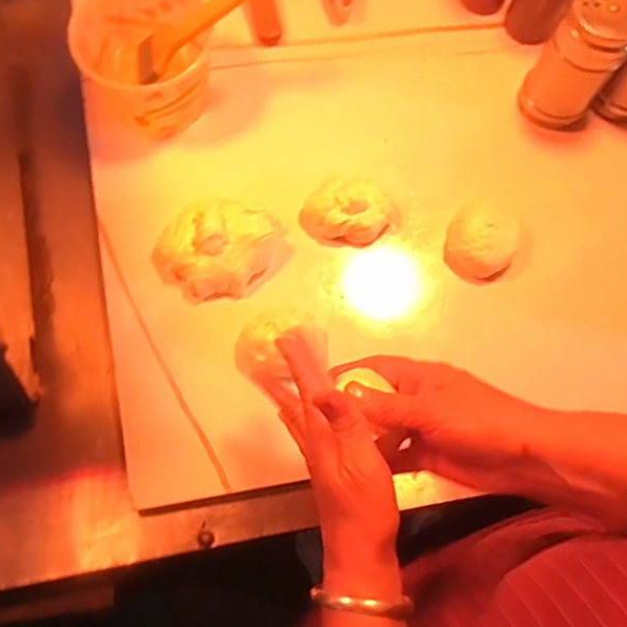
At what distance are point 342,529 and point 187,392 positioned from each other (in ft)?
0.706

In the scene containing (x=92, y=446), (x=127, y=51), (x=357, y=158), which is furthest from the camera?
(x=357, y=158)

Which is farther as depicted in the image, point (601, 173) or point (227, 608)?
point (227, 608)

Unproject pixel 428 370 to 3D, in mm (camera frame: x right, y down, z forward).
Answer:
(72, 38, 380)

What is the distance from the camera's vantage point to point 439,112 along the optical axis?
0.615 m

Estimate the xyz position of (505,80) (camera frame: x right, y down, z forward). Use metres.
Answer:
(0.183, -0.221, 0.617)

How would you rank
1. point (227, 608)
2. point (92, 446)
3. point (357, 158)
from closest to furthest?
point (92, 446) < point (357, 158) < point (227, 608)

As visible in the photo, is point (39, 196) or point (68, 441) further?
point (39, 196)

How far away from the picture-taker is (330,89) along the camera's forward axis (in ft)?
2.028

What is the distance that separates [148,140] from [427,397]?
37.6 cm

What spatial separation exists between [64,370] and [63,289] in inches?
3.06

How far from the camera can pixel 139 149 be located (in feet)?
1.853

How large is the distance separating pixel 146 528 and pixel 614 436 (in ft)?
1.154

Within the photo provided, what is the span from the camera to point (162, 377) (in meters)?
0.501

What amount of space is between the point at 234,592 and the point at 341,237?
919mm

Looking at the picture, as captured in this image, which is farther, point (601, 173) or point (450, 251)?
point (601, 173)

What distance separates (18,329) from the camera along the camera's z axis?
0.463 m

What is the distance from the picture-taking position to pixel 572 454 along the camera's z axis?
1.050 feet

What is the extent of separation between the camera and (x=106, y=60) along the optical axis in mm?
559

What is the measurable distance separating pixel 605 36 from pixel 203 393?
41.9 centimetres

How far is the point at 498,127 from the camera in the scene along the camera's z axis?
61.2 cm

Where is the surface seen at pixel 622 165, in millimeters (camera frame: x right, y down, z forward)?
(288, -135, 599)

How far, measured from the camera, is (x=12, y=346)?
1.450 feet
